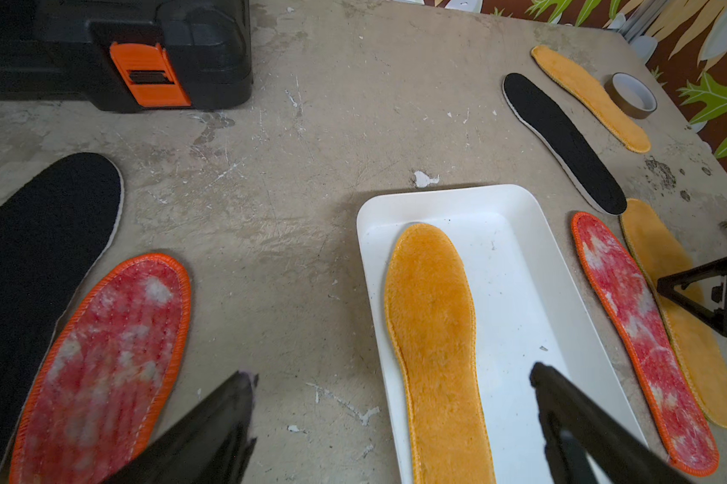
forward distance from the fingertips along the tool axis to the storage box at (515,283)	6.7 in
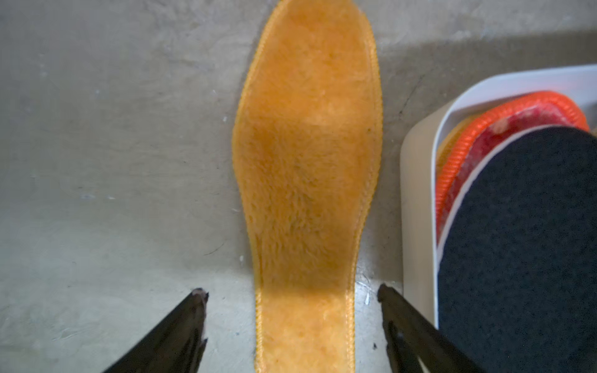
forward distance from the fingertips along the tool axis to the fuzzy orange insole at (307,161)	1.7 in
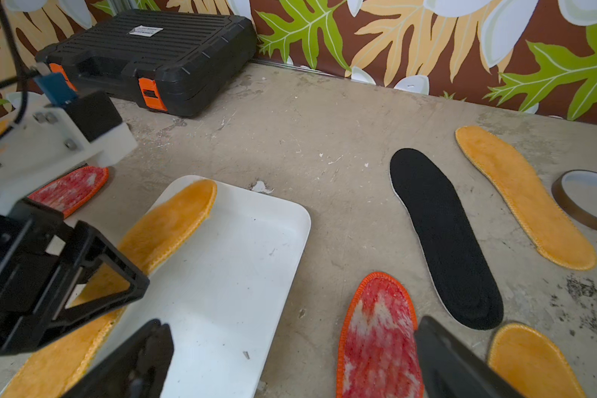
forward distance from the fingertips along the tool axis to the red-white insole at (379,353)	3.3 in
